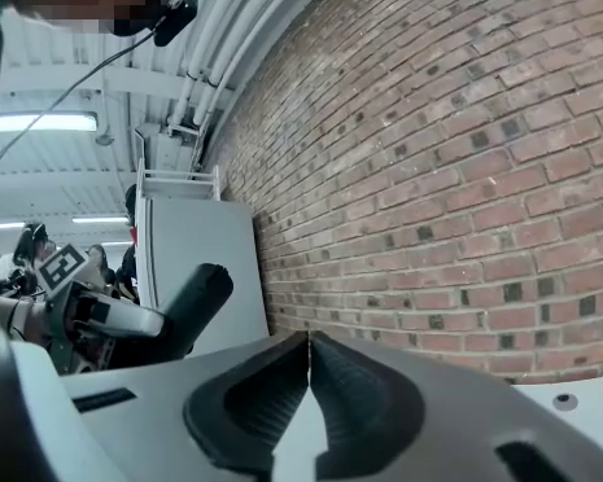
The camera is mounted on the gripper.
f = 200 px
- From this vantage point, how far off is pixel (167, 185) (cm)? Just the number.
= 130.9
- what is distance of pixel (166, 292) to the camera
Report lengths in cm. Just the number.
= 69.9
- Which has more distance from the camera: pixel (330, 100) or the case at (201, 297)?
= pixel (330, 100)
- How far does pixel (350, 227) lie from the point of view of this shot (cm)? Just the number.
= 62.7
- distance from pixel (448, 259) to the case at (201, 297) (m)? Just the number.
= 0.504
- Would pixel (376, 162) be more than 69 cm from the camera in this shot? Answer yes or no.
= No
